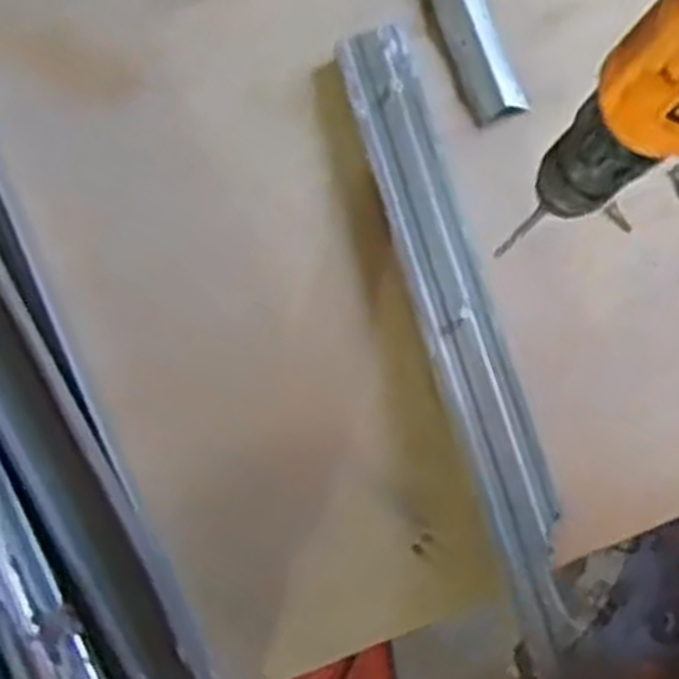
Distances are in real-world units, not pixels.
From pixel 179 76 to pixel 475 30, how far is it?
21.7 centimetres

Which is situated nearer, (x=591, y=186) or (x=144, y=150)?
(x=591, y=186)

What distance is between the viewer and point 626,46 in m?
0.475

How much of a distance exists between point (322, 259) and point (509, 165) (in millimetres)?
146

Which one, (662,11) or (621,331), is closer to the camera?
(662,11)

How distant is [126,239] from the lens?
751 millimetres

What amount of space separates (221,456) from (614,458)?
26.1 centimetres

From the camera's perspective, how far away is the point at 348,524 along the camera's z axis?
2.283ft

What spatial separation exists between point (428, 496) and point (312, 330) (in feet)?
0.478

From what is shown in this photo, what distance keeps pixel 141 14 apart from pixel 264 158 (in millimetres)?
146

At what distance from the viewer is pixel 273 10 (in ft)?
2.678

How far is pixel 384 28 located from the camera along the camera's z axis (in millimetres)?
764

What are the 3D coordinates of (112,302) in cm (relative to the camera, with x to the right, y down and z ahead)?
(-15.2, -2.4, 73.3)

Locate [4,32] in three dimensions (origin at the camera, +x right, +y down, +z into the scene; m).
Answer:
(-0.235, -0.215, 0.789)

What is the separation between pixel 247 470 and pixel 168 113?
0.269m

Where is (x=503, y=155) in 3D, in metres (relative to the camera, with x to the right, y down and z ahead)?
(0.113, -0.126, 0.742)

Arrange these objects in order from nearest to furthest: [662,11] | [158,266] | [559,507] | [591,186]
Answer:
1. [662,11]
2. [591,186]
3. [559,507]
4. [158,266]

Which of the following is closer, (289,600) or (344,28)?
(289,600)

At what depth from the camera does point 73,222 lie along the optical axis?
29.52 inches

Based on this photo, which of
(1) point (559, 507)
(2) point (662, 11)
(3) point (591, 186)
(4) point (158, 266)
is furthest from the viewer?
(4) point (158, 266)

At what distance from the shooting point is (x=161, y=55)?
80.7 centimetres

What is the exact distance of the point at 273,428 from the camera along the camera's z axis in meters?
0.727

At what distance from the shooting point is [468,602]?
26.96 inches
